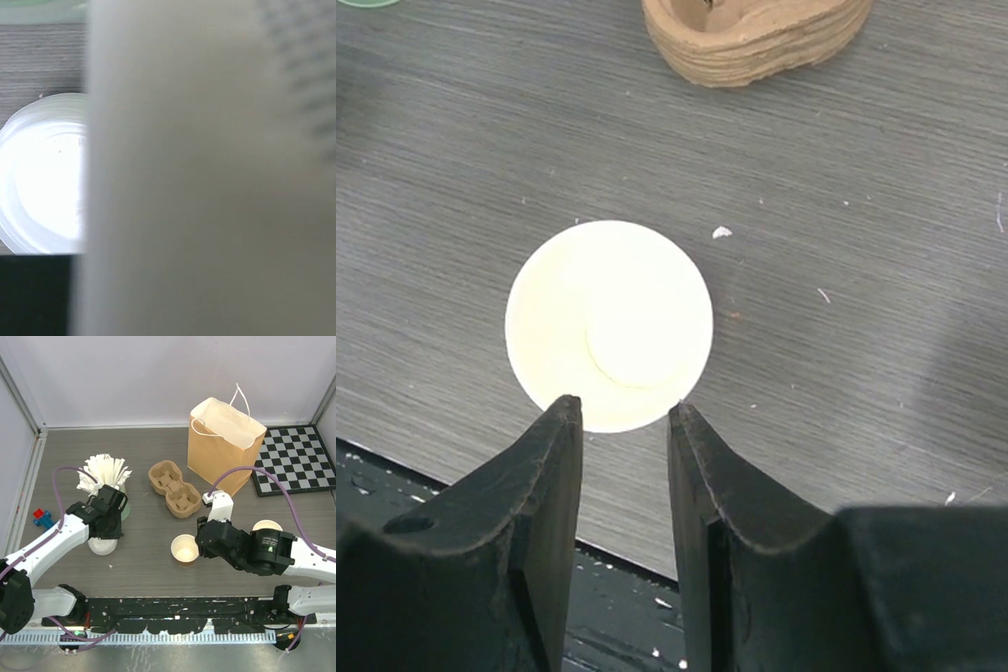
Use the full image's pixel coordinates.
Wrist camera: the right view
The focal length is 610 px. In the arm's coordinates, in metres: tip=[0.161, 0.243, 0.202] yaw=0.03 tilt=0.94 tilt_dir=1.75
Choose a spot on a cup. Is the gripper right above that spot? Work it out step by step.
Cup: pixel (609, 326)
Where the gripper would land: (695, 394)
Error right in the image ≈ -0.047 m
Error up in the image ≈ 0.038 m
Image right, in the arm's axes = (cos(yaw), sin(yaw)) = (cos(0.03), sin(0.03)) = (1.000, 0.030)
Image up, in the arm's axes = (-sin(yaw), cos(yaw)) = (-0.030, 1.000)
Move = error right * image right + error up * image up = -0.047 * (1.000, 0.030) + 0.038 * (-0.030, 1.000) = (-0.048, 0.037) m
Target = tip + move = (0.161, 0.243) + (-0.048, 0.037) = (0.113, 0.280) m
Distance to move = sqrt((-0.048)^2 + 0.037^2) = 0.061 m
Lined up (within 0.02 m)? 0.061 >= 0.02, so no
